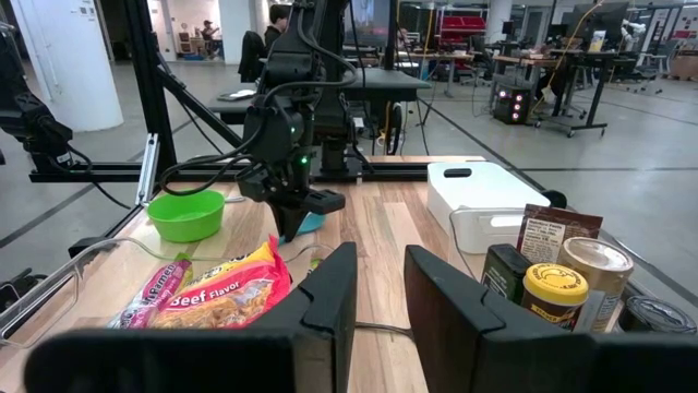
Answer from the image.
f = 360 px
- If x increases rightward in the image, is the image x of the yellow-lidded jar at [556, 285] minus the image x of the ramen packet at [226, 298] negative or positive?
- Positive.
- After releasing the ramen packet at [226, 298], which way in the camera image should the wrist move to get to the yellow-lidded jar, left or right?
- Right.
